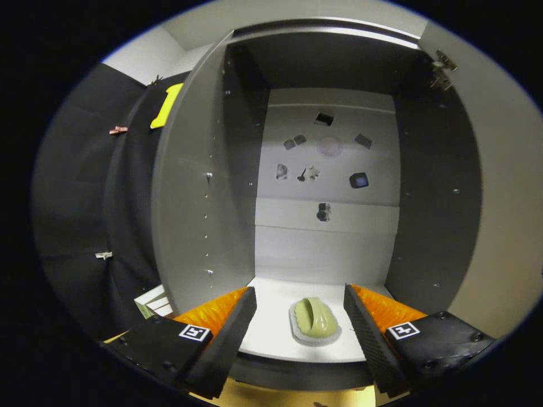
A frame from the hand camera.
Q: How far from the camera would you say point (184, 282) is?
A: 20.0 centimetres.
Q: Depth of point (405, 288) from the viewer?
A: 26.8 centimetres.
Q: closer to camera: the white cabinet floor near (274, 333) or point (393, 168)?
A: The white cabinet floor near (274, 333).
